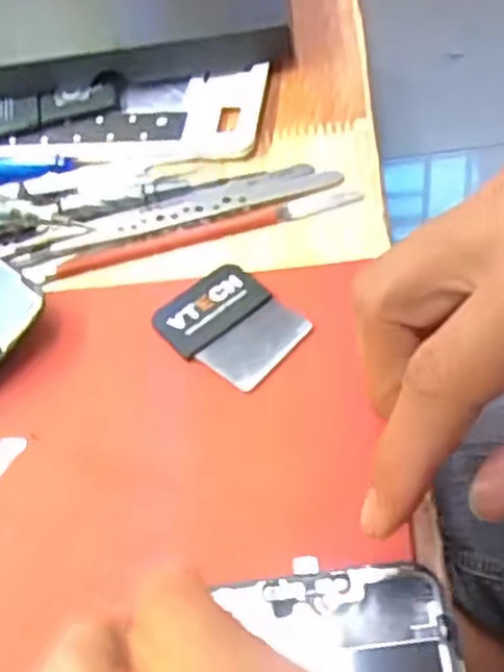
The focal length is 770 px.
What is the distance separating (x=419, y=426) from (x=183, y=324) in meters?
0.12

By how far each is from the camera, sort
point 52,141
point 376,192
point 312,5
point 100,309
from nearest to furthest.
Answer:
point 100,309
point 376,192
point 52,141
point 312,5

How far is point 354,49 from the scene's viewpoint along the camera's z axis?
0.38 metres

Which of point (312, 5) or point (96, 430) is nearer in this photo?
point (96, 430)

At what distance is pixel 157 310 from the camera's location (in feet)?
0.93

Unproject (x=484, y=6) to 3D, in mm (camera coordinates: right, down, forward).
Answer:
(421, -591, 1413)

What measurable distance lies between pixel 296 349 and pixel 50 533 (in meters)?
0.10

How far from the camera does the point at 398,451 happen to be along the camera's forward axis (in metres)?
0.18

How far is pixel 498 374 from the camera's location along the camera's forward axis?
6.60 inches

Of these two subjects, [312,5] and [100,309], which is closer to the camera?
[100,309]

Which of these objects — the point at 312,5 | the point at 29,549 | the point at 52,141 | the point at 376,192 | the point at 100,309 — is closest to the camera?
the point at 29,549

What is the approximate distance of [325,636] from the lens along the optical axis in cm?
20.5

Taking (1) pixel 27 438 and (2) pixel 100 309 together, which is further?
(2) pixel 100 309

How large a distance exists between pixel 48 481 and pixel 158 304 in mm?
77

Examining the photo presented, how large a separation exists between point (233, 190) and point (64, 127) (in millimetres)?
95

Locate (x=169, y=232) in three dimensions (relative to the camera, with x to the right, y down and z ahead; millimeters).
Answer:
(-33, -41, 314)

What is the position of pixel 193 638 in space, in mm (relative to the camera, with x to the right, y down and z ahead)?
(-10, 53, 133)

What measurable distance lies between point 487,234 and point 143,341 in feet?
0.45

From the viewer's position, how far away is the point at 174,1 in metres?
0.40

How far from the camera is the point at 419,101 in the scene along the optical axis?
1464mm

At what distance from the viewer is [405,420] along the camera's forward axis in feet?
0.58

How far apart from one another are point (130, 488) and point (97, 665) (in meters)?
0.10

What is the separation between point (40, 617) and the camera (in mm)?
226
